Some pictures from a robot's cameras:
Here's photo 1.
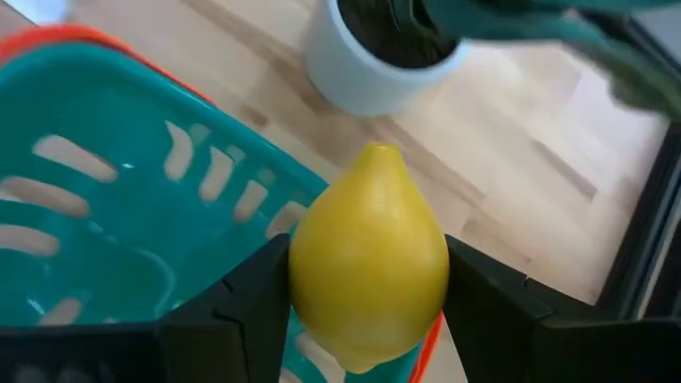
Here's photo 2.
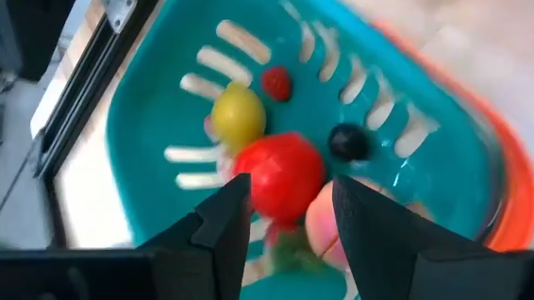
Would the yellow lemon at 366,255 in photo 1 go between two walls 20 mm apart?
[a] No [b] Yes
[a]
